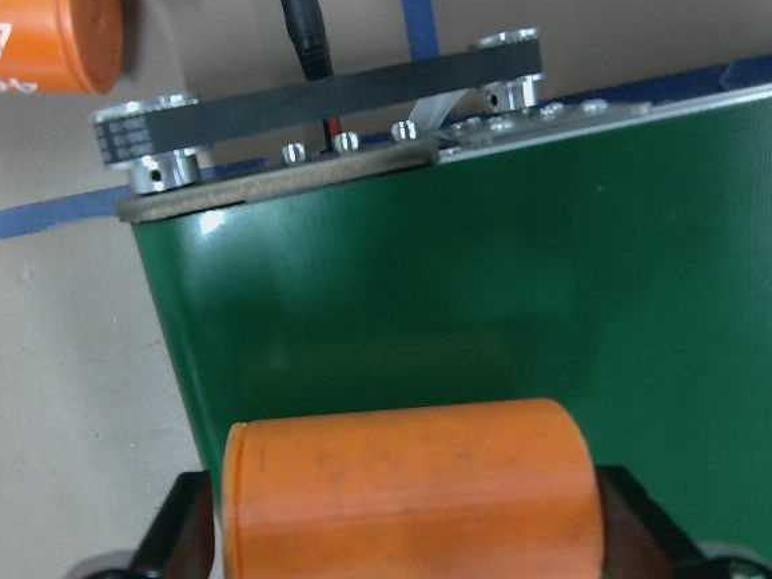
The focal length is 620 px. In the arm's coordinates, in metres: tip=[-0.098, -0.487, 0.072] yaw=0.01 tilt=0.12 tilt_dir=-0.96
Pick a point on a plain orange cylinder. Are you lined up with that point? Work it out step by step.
Plain orange cylinder: at (482, 488)
Going straight down, the gripper lands at: (396, 482)
Gap right in the picture ≈ 0.016 m
Gap up in the picture ≈ 0.012 m
Picture right, in the arm's axes = (cos(yaw), sin(yaw)) = (cos(0.01), sin(0.01)) = (1.000, 0.010)
Picture up, in the arm's axes = (-sin(yaw), cos(yaw)) = (-0.010, 1.000)
Move = gap right * picture right + gap up * picture up = 0.016 * (1.000, 0.010) + 0.012 * (-0.010, 1.000) = (0.016, 0.012) m
Target = tip + move = (-0.098, -0.487) + (0.016, 0.012) = (-0.082, -0.475) m
Length of the move = sqrt(0.016^2 + 0.012^2) = 0.02000 m
Lined up (within 0.02 m)? 0.02000 >= 0.02, so no
